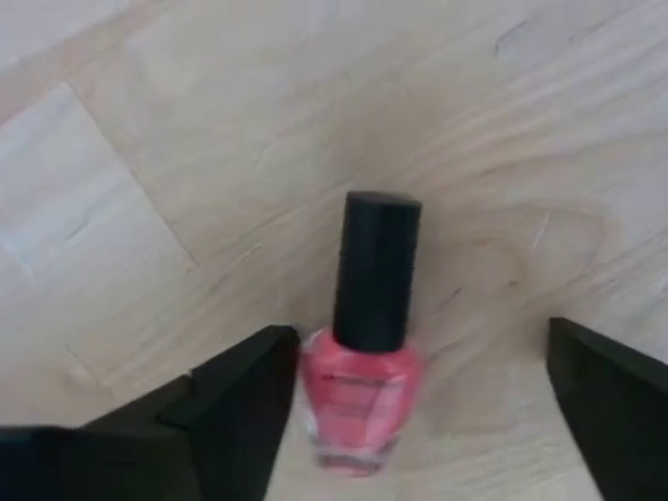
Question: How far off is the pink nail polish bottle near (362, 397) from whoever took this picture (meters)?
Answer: approximately 0.09 meters

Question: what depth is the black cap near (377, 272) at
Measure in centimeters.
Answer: approximately 8 centimeters

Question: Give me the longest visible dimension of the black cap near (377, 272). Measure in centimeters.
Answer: approximately 3 centimeters

